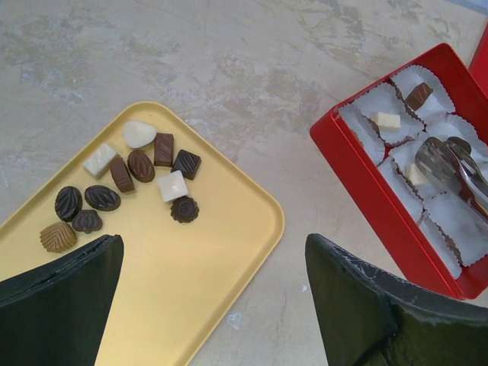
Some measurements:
<question>If you swept your gaze across the photo from one side edge to the other, which edge, left or right, should you start from to reach the chocolate at column 102, row 198 as late as possible? Answer in JSON.</question>
<answer>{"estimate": "right"}</answer>
<question>From the camera's view, if a tape measure were pulled out from the chocolate at column 102, row 198 to reach the gripper, which way would it extend, right or left? Answer in JSON.</question>
<answer>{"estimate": "right"}</answer>
<question>To move the red box at column 412, row 252 toward the frame edge it is already nearest, should the wrist yaw right or left? Answer in JSON.</question>
<answer>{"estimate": "left"}</answer>
<question>Would you need to add to the red box at column 412, row 252's x-coordinate to reach the centre's x? Answer in JSON.</question>
<answer>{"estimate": "no"}</answer>
